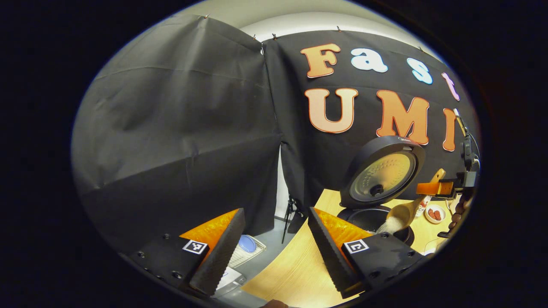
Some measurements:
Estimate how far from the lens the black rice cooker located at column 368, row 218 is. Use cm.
31.6 centimeters

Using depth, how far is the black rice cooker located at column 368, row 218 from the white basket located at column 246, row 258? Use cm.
113.9 centimeters

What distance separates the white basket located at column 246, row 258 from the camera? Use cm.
88.7 centimeters

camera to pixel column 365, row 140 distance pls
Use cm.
65.4 centimeters

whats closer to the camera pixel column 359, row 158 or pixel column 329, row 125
Pixel column 359, row 158

